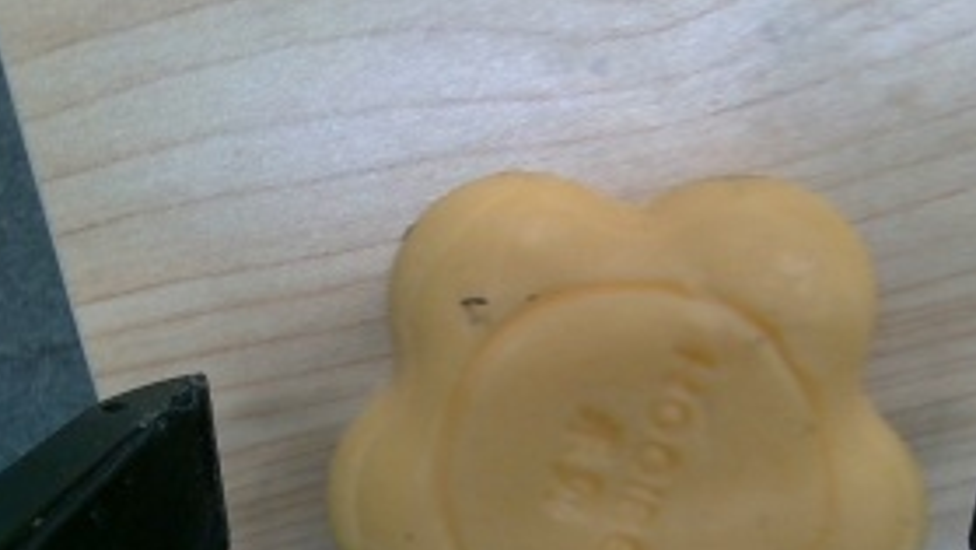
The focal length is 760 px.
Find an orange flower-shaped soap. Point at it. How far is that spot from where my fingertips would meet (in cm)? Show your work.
Where the fingertips would meet: at (585, 402), depth ≈ 11.2 cm
Orange flower-shaped soap: at (627, 495), depth ≈ 7.4 cm
Forward = object depth - fingertip depth = 7.4 - 11.2 = -3.8 cm
Right of the fingertips ≈ 0.1 cm
Down from the fingertips ≈ 0.8 cm
Distance = √(forward² + right² + down²) = √((-3.8)² + 0.1² + 0.8²) = 3.9 cm
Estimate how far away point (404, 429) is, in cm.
7.8
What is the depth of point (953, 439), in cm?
10.6
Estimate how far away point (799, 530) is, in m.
0.07
